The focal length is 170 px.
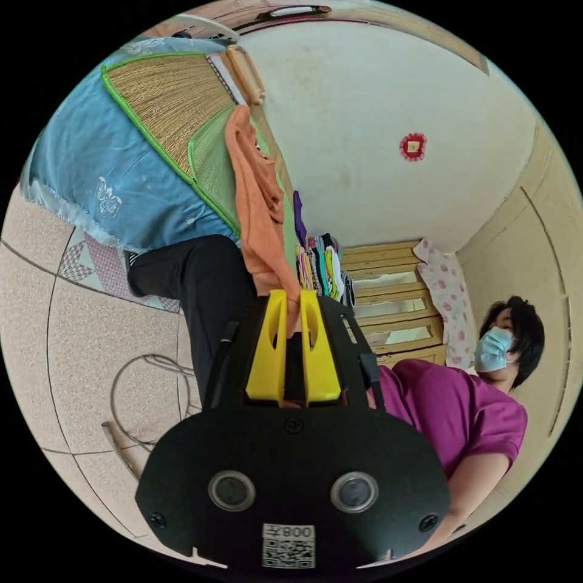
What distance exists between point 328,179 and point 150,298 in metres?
1.80

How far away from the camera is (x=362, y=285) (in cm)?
248.8

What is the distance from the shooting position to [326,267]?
1.28 m

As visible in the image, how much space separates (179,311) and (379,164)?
208.5 cm

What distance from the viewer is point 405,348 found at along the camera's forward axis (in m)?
2.01

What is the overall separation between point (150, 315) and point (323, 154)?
1.78 metres

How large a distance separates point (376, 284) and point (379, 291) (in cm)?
12.1

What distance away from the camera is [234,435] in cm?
4.3

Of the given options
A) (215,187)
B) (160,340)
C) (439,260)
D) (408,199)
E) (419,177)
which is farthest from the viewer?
(439,260)

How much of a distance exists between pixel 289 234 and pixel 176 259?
97.9 cm

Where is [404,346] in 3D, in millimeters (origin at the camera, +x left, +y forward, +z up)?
(-1553, 2030, -699)

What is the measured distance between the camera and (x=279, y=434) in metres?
0.04

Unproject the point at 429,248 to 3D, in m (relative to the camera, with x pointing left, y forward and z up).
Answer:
(-2.237, 2.227, 0.796)

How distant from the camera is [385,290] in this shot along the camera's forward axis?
235.1 cm

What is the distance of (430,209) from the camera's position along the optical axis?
166.0cm

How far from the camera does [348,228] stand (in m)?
2.21

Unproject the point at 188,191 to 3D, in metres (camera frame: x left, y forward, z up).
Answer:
(0.244, 0.307, 0.243)

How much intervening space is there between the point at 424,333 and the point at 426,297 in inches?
21.53

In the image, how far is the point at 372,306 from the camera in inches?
93.40

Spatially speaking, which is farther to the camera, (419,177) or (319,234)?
(319,234)

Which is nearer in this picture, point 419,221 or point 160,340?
point 160,340

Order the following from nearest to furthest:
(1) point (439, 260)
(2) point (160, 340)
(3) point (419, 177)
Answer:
1. (2) point (160, 340)
2. (3) point (419, 177)
3. (1) point (439, 260)
